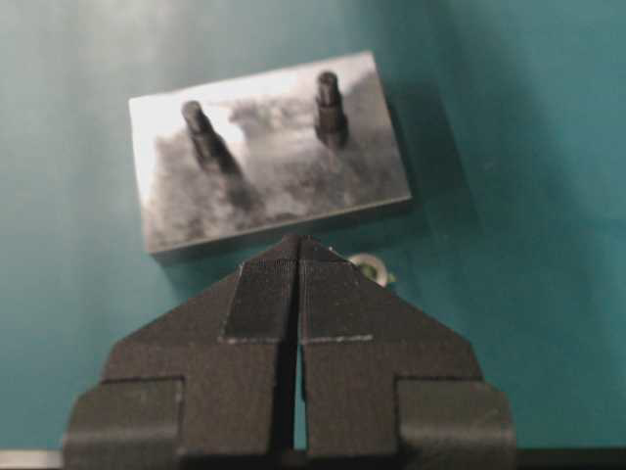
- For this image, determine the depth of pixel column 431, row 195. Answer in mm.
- It's roughly 364 millimetres from the lens.
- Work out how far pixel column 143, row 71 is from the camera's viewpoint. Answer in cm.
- Estimated at 41.0 centimetres.
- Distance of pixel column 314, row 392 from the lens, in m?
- That's 0.090 metres.
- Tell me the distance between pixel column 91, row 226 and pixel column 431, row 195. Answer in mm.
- I'd say 199 millimetres.
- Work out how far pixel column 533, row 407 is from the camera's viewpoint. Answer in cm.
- It's roughly 32.2 centimetres from the lens.
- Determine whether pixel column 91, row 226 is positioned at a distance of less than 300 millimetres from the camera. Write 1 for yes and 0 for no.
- 0
